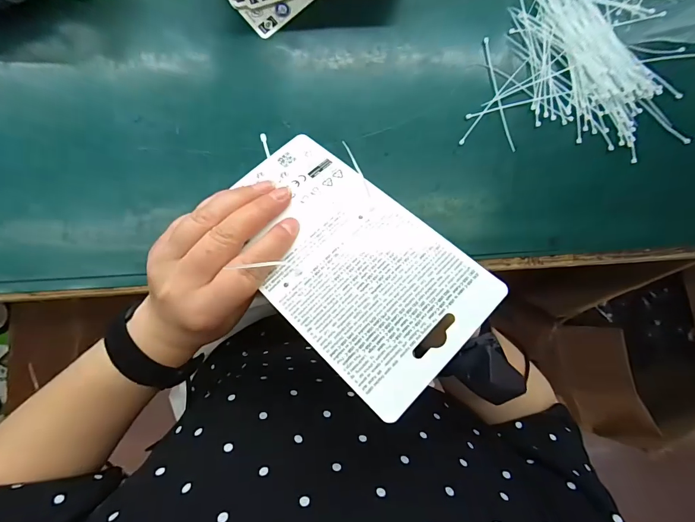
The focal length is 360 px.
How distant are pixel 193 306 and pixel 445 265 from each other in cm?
14.6

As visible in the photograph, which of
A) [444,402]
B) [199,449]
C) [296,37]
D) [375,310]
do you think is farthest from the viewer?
[296,37]

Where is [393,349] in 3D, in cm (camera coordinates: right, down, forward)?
(2.5, 4.8, 19.2)

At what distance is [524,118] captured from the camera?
0.368 meters

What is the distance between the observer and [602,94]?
0.373 m

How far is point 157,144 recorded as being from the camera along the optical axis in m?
0.326

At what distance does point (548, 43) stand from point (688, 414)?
115.2 centimetres

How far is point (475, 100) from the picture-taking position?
0.364 metres

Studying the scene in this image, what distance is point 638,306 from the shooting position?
111.2 centimetres

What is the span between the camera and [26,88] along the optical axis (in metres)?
0.313

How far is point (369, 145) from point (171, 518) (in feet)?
1.058

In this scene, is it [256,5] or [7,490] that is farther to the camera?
[256,5]

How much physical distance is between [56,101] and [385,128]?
0.298 meters

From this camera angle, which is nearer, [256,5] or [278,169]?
[278,169]

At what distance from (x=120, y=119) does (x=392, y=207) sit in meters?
0.270

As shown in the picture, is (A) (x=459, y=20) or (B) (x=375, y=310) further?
(A) (x=459, y=20)

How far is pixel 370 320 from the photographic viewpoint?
199 mm

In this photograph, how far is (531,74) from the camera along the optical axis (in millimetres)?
367

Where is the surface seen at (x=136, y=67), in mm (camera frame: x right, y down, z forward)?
(-192, -176, 325)

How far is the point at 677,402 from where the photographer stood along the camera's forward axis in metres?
0.989

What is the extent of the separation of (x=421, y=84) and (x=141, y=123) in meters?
0.268

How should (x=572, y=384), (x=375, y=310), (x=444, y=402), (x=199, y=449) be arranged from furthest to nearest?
(x=572, y=384) > (x=444, y=402) > (x=199, y=449) > (x=375, y=310)

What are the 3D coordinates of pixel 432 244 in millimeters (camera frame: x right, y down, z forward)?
(51, -10, 214)
